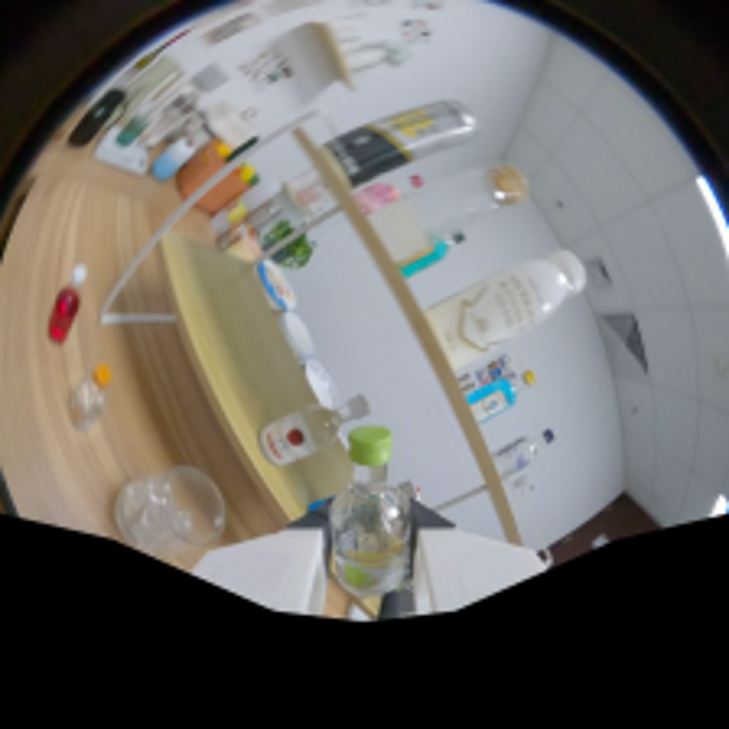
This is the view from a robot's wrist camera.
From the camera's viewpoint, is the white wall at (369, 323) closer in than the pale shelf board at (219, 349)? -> Nope
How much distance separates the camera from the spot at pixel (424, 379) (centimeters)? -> Approx. 199.6 centimeters
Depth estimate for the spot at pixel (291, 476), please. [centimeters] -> Approx. 24.8 centimeters
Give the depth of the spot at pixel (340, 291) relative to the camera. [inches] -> Approx. 79.1 inches
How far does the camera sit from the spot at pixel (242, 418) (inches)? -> Approx. 8.9 inches
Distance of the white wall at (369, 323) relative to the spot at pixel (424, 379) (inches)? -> Approx. 21.9 inches
